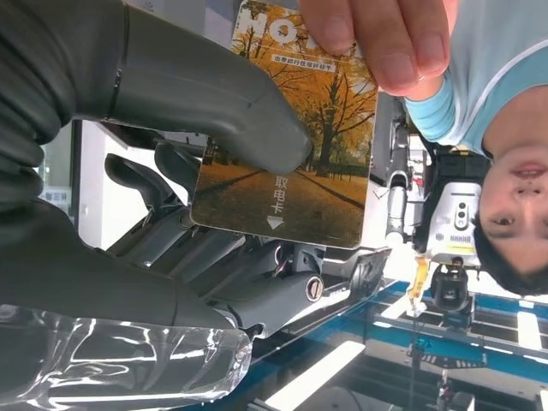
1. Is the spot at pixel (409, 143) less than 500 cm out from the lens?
yes
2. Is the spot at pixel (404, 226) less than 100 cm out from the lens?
no
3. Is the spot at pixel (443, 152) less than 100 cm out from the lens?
no
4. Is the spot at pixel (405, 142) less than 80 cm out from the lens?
no
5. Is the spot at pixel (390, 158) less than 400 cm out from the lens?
yes
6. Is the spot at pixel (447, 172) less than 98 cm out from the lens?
no
